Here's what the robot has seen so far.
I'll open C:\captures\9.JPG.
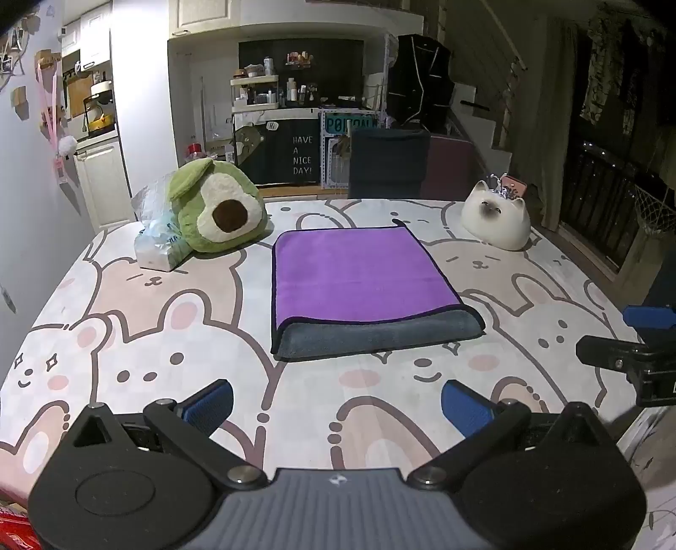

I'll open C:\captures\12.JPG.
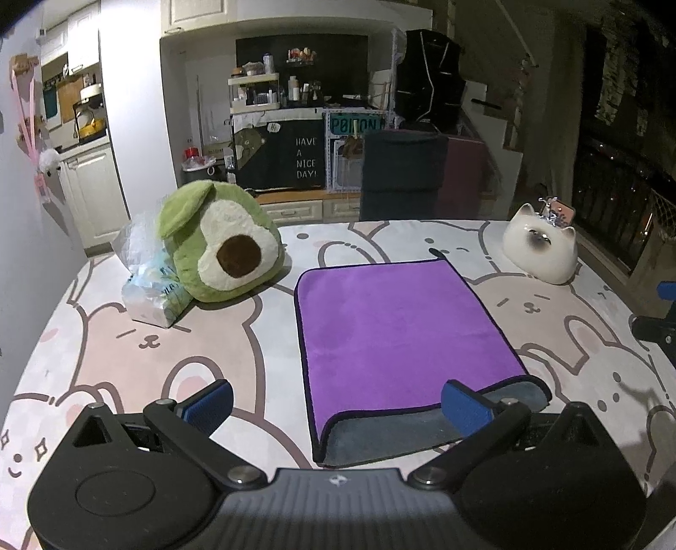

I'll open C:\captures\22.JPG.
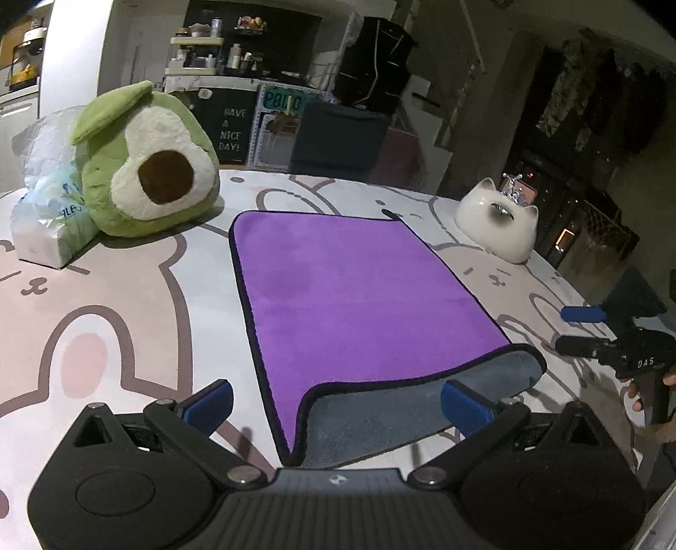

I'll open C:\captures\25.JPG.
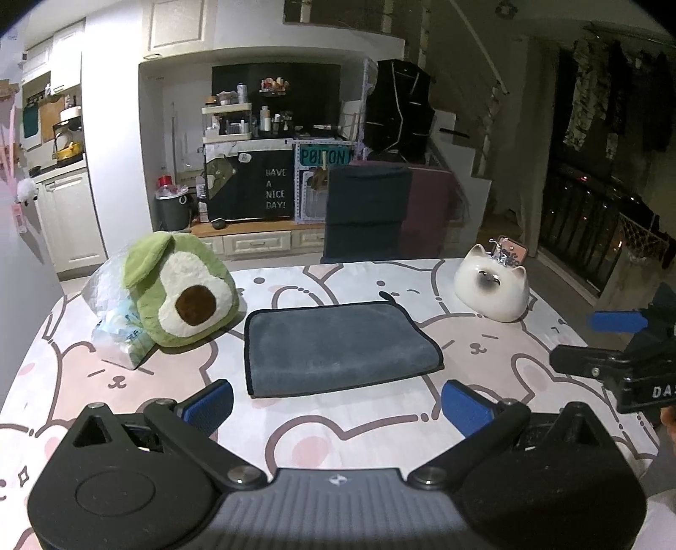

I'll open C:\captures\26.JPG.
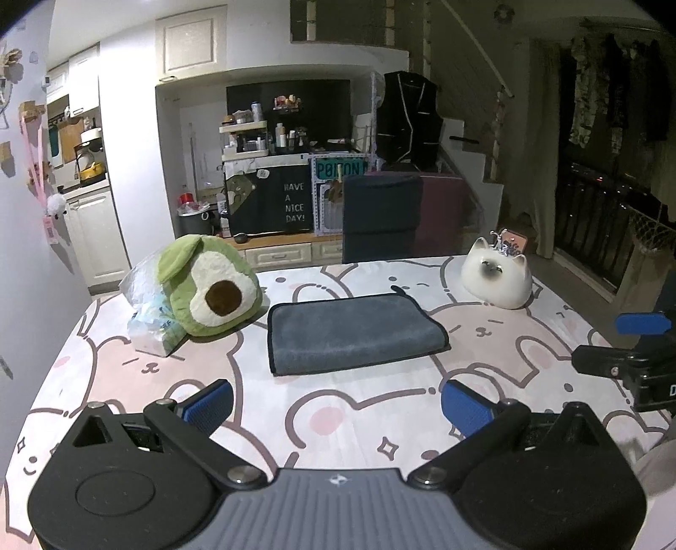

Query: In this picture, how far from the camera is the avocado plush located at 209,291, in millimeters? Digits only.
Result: 527
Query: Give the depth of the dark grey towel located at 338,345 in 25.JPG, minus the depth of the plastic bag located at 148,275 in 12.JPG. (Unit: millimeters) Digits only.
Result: 107
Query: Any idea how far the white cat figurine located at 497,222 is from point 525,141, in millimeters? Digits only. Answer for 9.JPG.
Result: 2795
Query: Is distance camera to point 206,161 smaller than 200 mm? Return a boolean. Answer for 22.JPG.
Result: False
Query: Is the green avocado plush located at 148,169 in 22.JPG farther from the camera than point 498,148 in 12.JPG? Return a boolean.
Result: False
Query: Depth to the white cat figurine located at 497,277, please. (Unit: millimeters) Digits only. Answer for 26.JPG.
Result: 611
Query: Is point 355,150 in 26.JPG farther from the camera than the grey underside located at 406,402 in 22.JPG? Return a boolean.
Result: True
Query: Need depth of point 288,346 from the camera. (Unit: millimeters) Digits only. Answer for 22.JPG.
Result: 249
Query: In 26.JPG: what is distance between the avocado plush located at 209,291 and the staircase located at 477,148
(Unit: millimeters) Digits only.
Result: 2362
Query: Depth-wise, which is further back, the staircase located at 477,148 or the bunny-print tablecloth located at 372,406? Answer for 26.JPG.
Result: staircase
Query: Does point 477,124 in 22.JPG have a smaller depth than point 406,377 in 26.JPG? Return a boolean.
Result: False
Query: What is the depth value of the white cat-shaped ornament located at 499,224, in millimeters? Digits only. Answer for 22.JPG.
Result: 520
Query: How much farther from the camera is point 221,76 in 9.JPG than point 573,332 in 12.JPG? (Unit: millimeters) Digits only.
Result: 1410
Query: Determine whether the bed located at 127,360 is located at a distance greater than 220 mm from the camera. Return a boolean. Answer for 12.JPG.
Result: True
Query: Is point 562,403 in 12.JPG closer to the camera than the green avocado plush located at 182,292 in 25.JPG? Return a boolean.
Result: True
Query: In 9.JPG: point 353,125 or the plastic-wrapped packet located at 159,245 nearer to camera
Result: plastic-wrapped packet located at 159,245
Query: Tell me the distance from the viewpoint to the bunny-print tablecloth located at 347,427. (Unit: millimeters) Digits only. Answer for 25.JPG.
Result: 398
